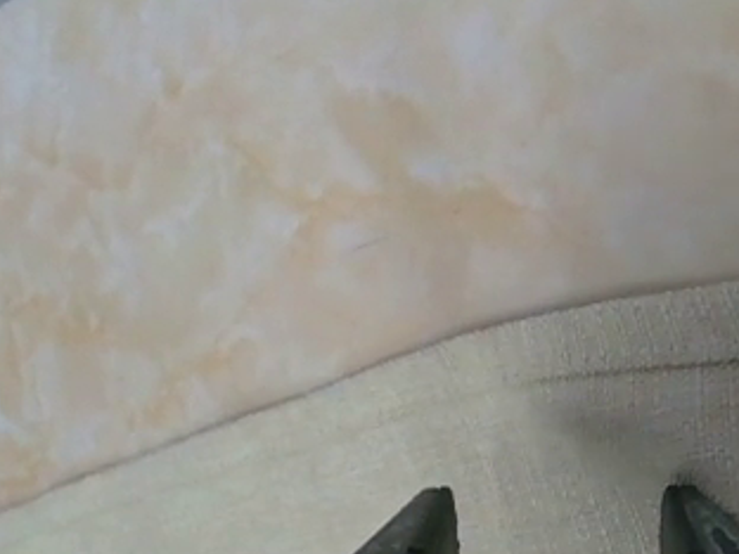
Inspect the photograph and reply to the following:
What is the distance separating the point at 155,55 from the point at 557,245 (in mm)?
120

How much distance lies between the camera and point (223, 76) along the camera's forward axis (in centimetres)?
22.3

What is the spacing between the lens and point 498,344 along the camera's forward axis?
168mm

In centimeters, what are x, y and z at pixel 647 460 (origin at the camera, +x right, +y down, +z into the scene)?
(4.1, 2.7, 14.6)

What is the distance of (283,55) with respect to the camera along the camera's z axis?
0.208 m

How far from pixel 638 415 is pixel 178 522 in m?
0.134

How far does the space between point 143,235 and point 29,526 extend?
105 millimetres

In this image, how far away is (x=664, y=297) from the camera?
0.471 ft

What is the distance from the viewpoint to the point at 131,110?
25.0 centimetres

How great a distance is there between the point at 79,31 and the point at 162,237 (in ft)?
0.190

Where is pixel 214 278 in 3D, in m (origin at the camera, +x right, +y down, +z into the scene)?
(-0.031, 0.001, 0.229)

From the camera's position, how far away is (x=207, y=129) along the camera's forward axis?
0.228 metres

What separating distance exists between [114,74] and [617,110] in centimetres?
14.2

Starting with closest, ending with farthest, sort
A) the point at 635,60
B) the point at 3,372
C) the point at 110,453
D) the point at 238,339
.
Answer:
the point at 635,60
the point at 238,339
the point at 110,453
the point at 3,372

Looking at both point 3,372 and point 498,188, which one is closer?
point 498,188

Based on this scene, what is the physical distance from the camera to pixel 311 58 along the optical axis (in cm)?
20.2

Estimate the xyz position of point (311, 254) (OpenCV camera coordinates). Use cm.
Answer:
(-1.0, -0.4, 20.4)

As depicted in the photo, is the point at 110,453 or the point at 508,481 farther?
the point at 110,453

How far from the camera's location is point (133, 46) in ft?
0.815

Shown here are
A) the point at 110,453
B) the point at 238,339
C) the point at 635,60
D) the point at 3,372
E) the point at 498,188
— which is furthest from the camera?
the point at 3,372

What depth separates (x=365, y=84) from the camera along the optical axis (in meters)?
0.190

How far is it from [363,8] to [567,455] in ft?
0.288

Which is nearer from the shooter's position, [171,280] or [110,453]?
[171,280]
